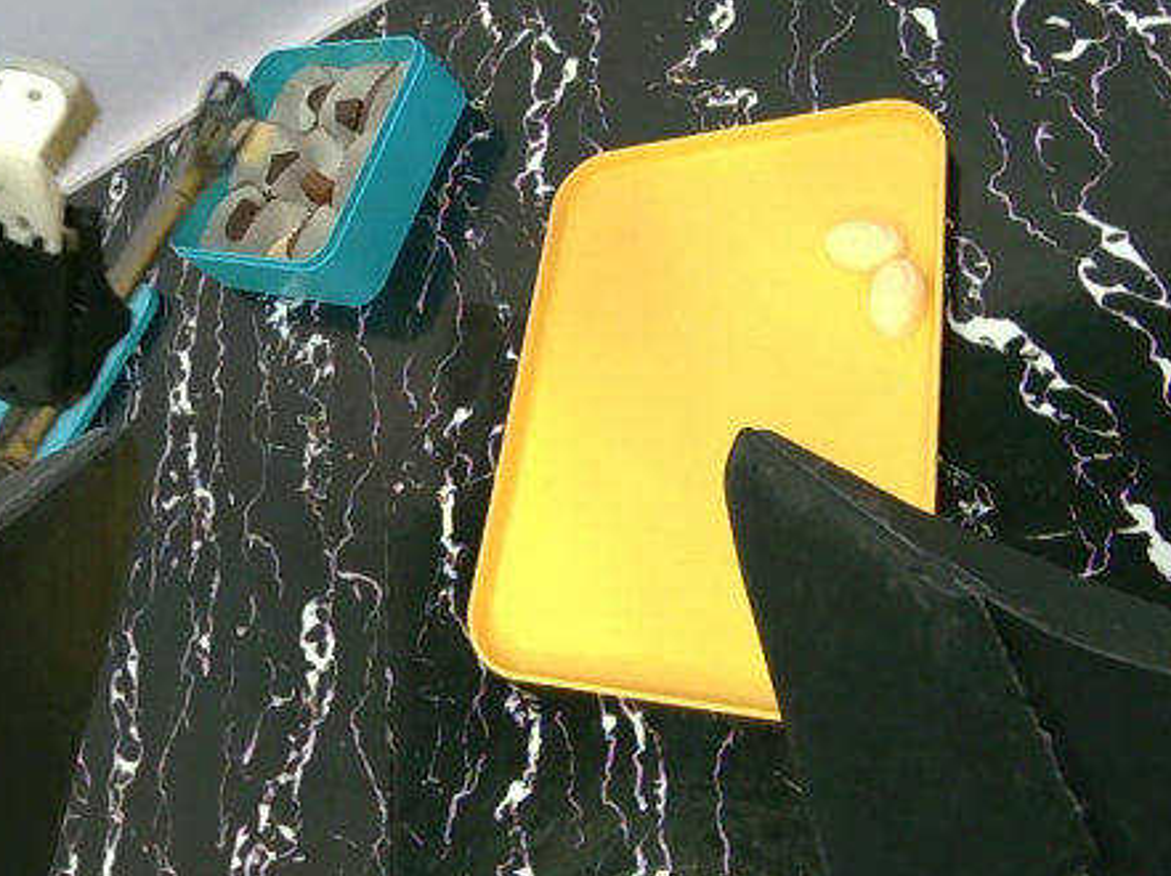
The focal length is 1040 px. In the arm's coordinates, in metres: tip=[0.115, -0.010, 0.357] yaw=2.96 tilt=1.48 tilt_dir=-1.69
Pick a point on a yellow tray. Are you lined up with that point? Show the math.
Yellow tray: at (699, 317)
Spot straight below the gripper: (978, 795)
Offset right in the image ≈ -0.070 m
Offset up in the image ≈ 0.238 m
Image right, in the arm's axes = (cos(yaw), sin(yaw)) = (cos(2.96), sin(2.96)) = (-0.984, 0.181)
Image up, in the arm's axes = (-sin(yaw), cos(yaw)) = (-0.181, -0.984)
Move = offset right × image right + offset up × image up = -0.070 × (-0.984, 0.181) + 0.238 × (-0.181, -0.984) = (0.026, -0.247) m
Target = tip + move = (0.115, -0.010) + (0.026, -0.247) = (0.141, -0.257) m
Distance to move = √(0.026² + (-0.247)²) = 0.248 m
Lined up (within 0.02 m)? 0.248 ≥ 0.02, so no
